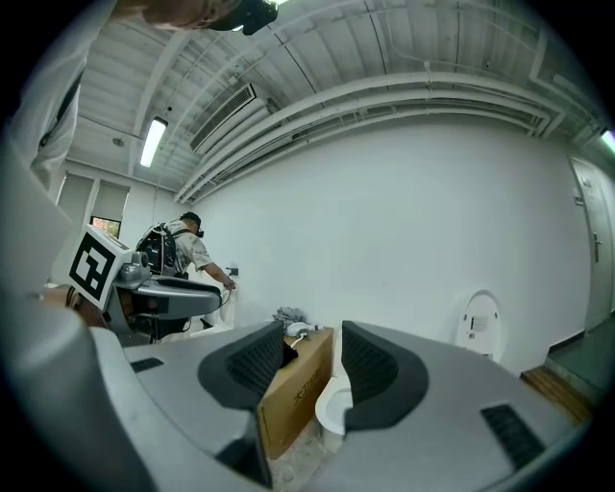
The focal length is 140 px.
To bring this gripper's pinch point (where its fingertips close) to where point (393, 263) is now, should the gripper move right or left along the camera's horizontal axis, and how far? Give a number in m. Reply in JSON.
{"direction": "right", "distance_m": 0.634}

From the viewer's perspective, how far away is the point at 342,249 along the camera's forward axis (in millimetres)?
1189

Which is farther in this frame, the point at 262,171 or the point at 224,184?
the point at 224,184

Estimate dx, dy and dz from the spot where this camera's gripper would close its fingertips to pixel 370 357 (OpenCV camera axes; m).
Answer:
(0.045, 0.015, -0.033)

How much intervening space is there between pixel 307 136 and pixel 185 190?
102.71 inches

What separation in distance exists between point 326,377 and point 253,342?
135.0 cm

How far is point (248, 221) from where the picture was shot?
1.823 metres

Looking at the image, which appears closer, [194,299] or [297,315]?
[194,299]

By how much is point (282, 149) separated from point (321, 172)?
0.678m

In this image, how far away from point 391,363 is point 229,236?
2.322 metres

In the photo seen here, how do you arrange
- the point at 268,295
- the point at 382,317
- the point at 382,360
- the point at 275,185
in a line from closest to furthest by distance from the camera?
the point at 382,360 < the point at 382,317 < the point at 268,295 < the point at 275,185

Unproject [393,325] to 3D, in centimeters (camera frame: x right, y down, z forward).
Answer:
(62.9, 57.2, 92.2)

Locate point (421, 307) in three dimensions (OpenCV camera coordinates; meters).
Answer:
(0.806, 0.426, 0.848)

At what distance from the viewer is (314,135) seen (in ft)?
4.567

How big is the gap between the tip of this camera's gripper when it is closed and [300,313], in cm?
121.1

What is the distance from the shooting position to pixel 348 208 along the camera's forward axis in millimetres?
1206

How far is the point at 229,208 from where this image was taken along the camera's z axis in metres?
2.114

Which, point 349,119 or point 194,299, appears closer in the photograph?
point 194,299

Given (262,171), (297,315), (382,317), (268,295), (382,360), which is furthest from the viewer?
(262,171)

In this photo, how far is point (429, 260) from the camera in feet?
2.842

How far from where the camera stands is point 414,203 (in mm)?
951

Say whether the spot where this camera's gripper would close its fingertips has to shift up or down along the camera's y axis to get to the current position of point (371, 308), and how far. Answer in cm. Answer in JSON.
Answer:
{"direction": "down", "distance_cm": 40.9}

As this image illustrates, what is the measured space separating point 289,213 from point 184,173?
2.779 m

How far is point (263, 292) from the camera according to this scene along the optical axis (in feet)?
5.069

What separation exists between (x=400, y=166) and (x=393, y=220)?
497mm

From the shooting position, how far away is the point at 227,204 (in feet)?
7.116

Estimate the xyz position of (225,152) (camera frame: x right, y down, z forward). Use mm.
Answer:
(-1074, -1237, 1504)
